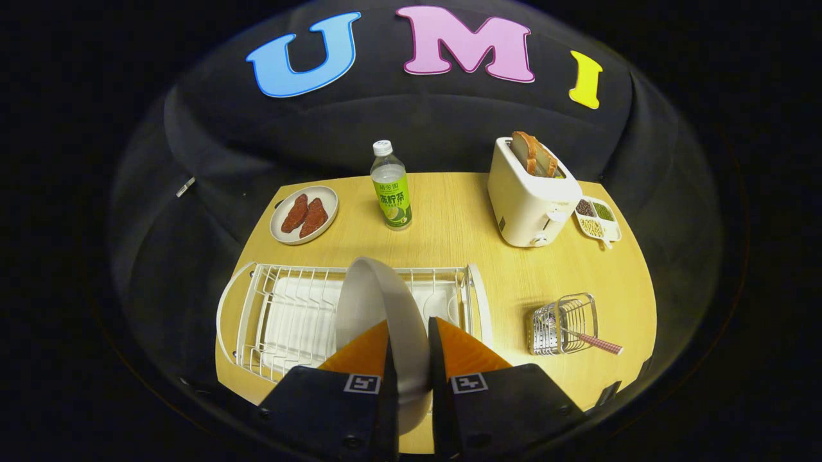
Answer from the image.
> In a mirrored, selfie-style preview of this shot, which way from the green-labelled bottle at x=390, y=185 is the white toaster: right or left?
left
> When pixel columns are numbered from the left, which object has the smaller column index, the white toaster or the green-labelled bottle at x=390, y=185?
the green-labelled bottle
